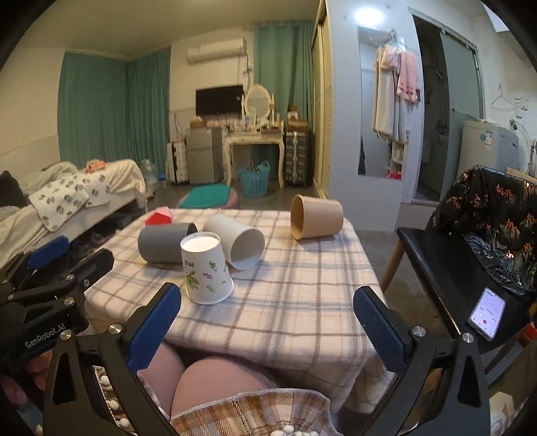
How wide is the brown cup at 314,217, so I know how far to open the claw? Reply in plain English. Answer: About 0.074 metres across.
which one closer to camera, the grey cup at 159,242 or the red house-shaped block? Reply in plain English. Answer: That's the grey cup.
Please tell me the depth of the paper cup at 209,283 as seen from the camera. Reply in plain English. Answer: Maybe 0.250 metres.
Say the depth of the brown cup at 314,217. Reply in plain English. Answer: The brown cup at 314,217 sits about 0.374 metres away.
